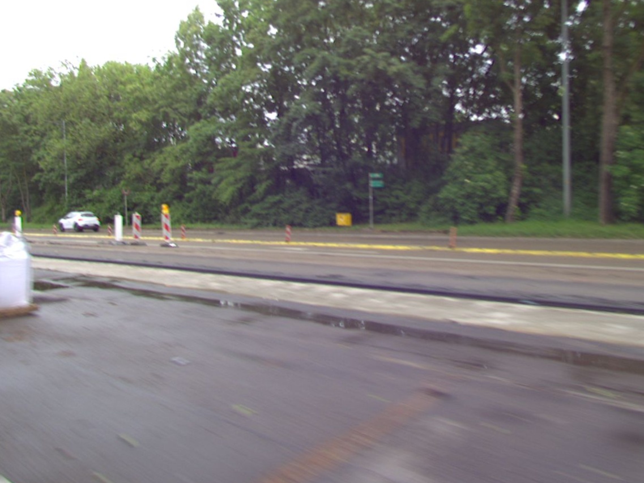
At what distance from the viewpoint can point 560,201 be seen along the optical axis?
24358 millimetres

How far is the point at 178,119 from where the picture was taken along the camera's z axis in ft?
140

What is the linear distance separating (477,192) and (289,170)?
49.8 feet

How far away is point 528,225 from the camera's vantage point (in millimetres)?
23327

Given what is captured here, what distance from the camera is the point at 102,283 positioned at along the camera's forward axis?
12736 mm

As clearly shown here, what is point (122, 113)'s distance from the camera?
49.2m

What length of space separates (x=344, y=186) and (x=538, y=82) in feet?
37.7

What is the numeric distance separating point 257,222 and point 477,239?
50.5 ft

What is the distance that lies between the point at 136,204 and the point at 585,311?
41180 millimetres

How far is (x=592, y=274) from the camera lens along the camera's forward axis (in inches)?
439

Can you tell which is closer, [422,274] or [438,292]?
[438,292]

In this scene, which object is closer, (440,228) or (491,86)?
(440,228)

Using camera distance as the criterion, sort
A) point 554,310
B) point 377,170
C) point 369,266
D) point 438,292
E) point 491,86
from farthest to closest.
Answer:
point 377,170 → point 491,86 → point 369,266 → point 438,292 → point 554,310

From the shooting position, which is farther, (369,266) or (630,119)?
(630,119)

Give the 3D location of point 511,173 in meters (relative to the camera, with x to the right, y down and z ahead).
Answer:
(8.47, -2.97, 25.35)

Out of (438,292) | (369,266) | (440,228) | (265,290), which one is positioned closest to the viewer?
(438,292)

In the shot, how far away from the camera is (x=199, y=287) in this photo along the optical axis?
11.8 metres

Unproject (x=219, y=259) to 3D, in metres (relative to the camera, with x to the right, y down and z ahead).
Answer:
(-3.02, 0.51, 16.63)

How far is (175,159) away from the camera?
44388 mm

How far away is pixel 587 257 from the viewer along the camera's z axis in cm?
1473

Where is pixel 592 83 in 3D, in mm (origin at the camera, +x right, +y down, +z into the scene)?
(12135, -6922, 25351)

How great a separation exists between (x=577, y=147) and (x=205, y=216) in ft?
82.1

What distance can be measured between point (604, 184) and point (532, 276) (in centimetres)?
1271
